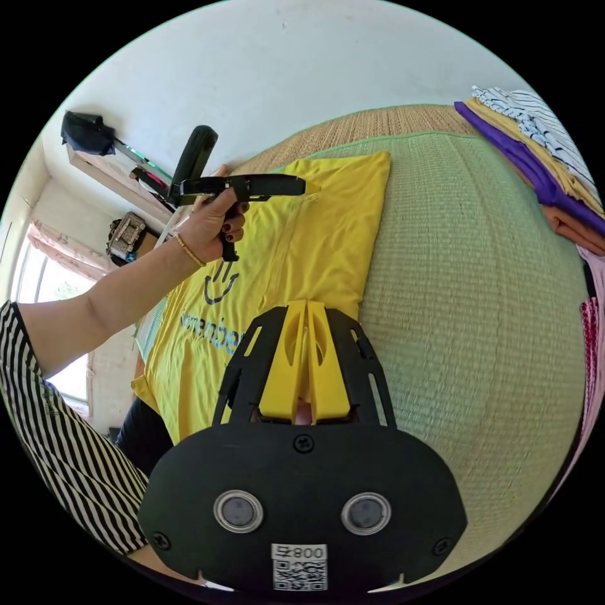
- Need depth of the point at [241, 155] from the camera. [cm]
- 81.1 cm.
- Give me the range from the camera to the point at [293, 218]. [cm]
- 33.9 cm.
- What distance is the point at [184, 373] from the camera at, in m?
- 0.370 m.
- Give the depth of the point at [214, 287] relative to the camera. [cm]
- 42.4 cm.
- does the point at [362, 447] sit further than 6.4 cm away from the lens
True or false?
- False.
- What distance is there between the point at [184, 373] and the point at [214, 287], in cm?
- 23.5 cm.
